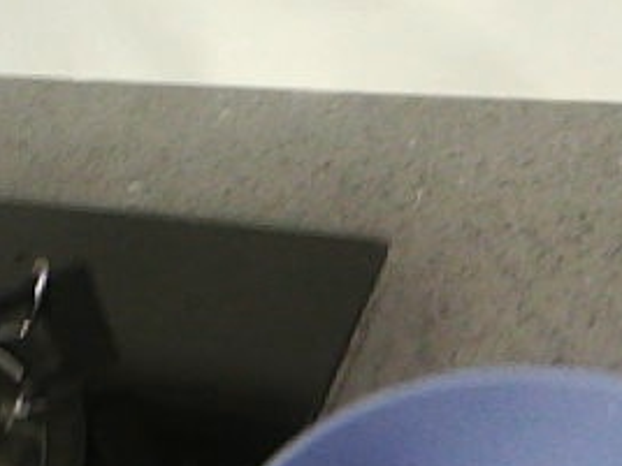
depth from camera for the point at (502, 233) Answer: 0.445 metres.
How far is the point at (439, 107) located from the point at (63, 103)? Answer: 0.189 metres.
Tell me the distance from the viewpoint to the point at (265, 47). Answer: 0.537 metres.
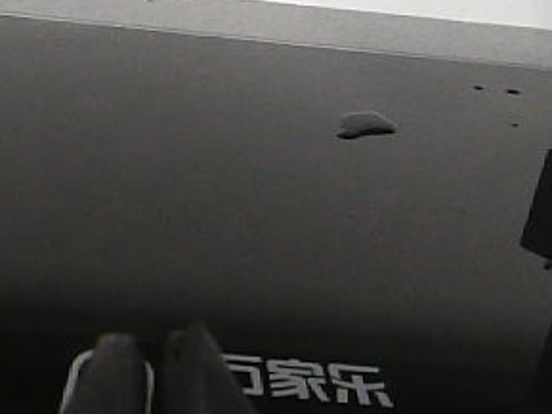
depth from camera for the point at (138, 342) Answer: 0.252 metres.
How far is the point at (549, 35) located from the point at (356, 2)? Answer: 0.119 metres.
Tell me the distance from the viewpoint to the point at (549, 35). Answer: 0.597 metres.
